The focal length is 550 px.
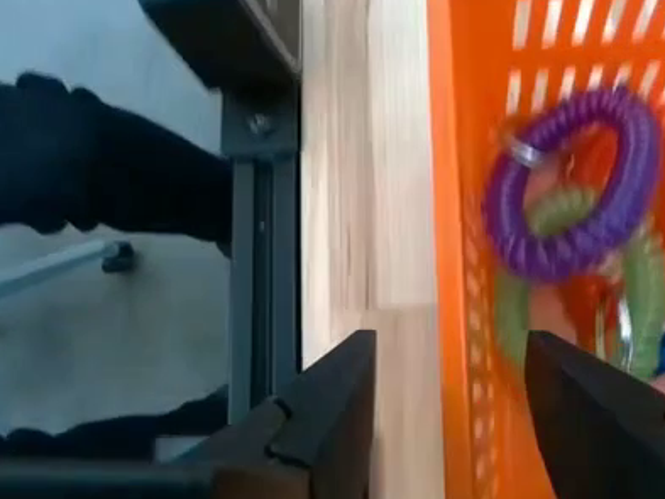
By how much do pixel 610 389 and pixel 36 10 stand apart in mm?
1566

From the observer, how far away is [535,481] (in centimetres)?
13.3

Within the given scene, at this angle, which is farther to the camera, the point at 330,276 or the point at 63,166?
the point at 63,166

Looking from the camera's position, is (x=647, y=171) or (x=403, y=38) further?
(x=403, y=38)

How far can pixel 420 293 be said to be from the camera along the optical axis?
156 millimetres

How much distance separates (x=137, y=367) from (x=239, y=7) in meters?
1.013

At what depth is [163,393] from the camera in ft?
3.377

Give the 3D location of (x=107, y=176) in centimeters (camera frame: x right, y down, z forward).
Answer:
(-22.0, -7.2, 57.6)

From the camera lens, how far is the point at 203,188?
72.7 cm

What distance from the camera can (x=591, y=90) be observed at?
133 mm

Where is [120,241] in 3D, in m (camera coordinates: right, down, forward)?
(-0.392, -0.015, 1.089)

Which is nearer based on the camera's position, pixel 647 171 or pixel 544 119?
pixel 647 171

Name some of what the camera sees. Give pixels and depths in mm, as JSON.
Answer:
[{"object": "orange tray", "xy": [461, 205], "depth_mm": 99}]

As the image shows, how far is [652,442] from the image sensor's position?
59 mm

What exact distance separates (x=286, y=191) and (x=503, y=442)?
0.311 ft

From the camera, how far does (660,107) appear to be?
143mm

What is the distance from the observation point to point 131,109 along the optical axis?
122.0 cm

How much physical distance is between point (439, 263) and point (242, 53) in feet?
0.293
